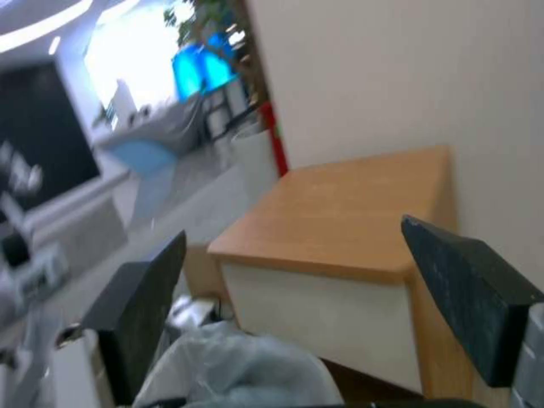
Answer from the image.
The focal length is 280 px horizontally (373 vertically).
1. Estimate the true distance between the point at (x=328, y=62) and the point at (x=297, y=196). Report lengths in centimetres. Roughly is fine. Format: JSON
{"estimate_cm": 27}
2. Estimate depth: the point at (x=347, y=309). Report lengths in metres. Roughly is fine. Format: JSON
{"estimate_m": 0.42}
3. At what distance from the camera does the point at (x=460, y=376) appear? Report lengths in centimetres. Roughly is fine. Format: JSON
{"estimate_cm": 51}
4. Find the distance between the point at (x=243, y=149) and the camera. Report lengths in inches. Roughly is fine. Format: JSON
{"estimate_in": 48}
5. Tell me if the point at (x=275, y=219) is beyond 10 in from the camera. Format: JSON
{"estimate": true}
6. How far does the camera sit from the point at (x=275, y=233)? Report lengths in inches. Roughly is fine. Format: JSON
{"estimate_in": 20}
